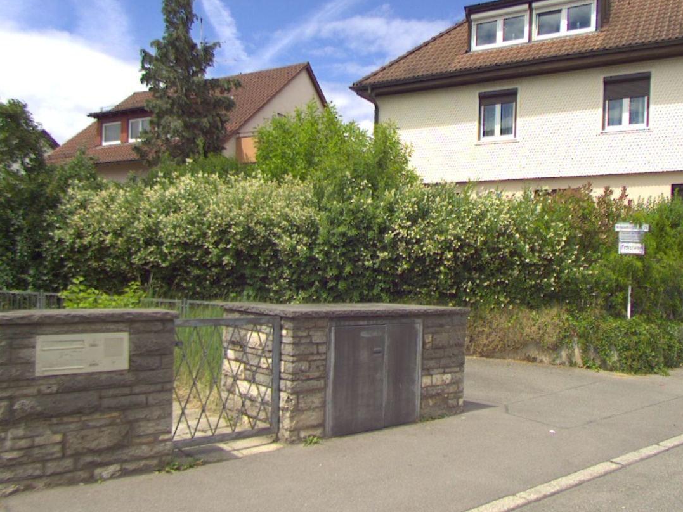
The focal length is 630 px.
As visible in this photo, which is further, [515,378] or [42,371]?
[515,378]

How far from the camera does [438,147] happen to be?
1918 centimetres

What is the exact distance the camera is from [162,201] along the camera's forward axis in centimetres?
1275

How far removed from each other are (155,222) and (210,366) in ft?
19.6

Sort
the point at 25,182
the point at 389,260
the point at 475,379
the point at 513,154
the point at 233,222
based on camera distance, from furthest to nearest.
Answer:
the point at 513,154, the point at 25,182, the point at 233,222, the point at 389,260, the point at 475,379

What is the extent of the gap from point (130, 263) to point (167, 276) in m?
0.79

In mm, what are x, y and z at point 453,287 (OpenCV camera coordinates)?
(1892, 517, 10648)

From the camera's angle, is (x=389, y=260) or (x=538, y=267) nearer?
(x=538, y=267)

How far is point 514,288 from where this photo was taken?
10447 millimetres

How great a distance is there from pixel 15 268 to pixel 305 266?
7.12m

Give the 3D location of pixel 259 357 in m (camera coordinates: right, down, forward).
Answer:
(-0.74, 0.88, 5.66)

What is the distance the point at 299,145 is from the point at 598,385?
950cm

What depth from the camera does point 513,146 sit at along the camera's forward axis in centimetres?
1803

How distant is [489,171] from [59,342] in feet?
51.5

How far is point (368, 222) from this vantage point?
1113 centimetres

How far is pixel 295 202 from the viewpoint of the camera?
11737 millimetres

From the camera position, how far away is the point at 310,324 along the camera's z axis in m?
5.56

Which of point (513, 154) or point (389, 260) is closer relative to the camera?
point (389, 260)

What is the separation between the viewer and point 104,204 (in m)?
13.0

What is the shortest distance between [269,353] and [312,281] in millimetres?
6191

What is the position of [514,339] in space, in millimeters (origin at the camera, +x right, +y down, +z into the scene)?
(2856, 1330, 10386)

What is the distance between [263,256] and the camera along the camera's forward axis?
38.9 ft

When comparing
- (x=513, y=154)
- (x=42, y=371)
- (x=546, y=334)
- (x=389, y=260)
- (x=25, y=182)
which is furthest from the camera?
(x=513, y=154)
